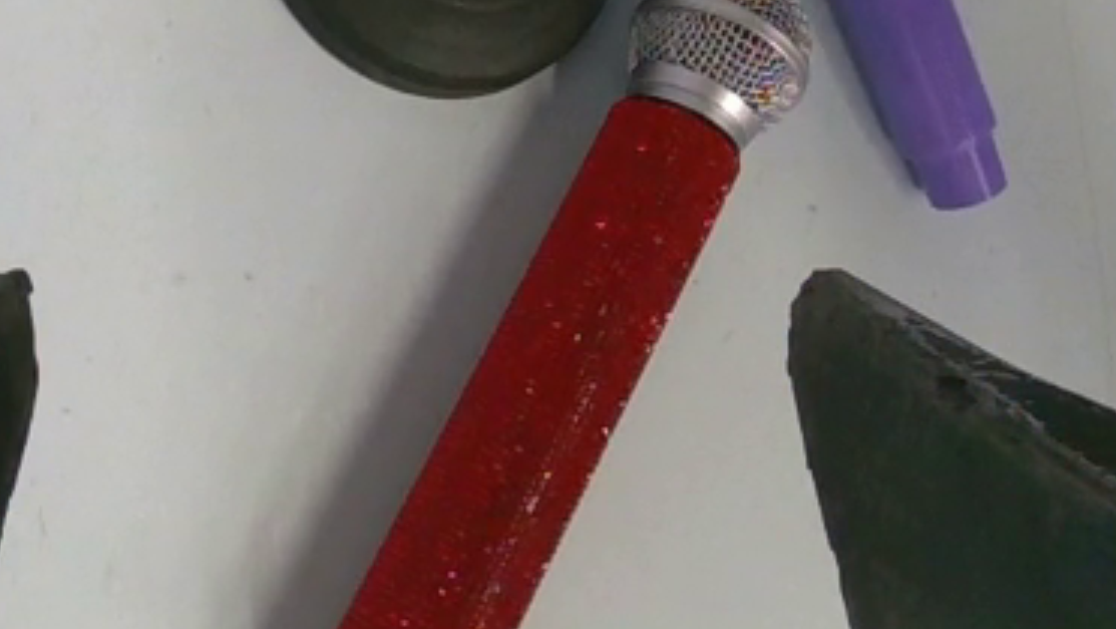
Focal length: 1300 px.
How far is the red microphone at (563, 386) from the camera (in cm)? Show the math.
Actual size ≈ 3.7 cm
Edges: (488, 349), (620, 415)
Size in pixels = √((620 - 488)² + (415 - 349)²) = 148 px
Depth = focal length · actual size / size in pixels = 1300 · 3.7 / 148 = 32.5 cm
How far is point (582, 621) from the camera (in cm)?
35.4
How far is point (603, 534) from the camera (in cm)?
36.0
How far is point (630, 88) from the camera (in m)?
0.350
